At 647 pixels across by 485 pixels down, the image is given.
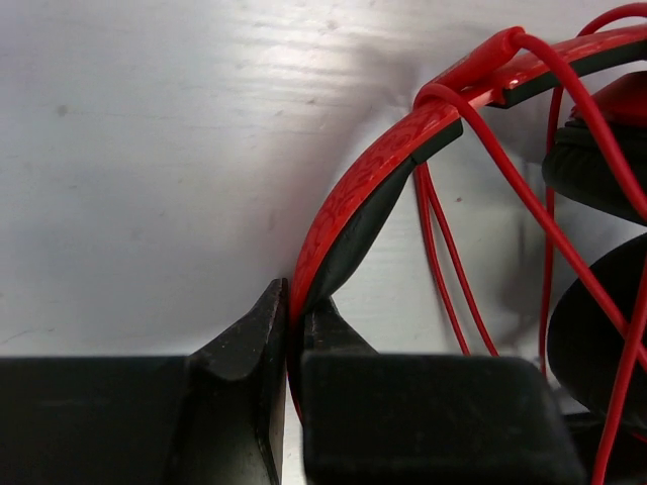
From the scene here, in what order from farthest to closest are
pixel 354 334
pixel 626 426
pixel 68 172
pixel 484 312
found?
pixel 484 312 > pixel 626 426 > pixel 68 172 > pixel 354 334

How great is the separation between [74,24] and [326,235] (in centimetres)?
8.5

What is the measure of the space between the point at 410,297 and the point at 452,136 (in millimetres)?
85

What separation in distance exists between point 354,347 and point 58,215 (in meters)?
0.10

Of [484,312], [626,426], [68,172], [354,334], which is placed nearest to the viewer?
[354,334]

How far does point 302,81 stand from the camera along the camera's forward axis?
12.4 centimetres

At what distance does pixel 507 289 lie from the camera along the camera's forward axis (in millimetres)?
187

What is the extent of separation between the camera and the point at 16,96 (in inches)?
4.10

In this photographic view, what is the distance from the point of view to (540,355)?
0.699 ft

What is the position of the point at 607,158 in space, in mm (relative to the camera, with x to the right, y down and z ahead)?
(77, -23, 104)

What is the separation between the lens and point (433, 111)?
0.10 metres

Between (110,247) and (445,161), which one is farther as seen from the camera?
(445,161)

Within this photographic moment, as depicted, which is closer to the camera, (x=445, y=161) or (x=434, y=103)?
(x=434, y=103)

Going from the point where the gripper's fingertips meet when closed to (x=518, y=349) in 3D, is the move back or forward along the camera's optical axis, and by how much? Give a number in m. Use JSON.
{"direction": "forward", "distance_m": 0.058}

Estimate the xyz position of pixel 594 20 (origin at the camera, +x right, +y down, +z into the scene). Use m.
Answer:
(0.097, -0.078, 0.136)

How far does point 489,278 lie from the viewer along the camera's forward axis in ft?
0.59

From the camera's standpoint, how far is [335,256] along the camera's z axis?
0.362ft

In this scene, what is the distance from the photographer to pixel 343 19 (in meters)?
0.12

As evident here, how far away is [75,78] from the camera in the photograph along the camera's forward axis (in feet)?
0.35

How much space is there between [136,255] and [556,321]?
0.16 m

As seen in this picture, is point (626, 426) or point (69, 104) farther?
point (626, 426)

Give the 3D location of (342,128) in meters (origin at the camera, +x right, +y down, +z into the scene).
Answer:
(0.009, -0.040, 0.134)

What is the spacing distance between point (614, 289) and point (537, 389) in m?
0.14

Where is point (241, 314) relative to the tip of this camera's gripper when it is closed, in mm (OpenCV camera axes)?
(-23, 9, 1)

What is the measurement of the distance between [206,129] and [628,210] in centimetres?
12.5

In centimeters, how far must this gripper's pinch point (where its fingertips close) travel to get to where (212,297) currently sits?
3.3

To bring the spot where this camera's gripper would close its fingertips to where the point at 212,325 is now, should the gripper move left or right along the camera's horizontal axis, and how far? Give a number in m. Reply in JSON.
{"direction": "left", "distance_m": 0.033}
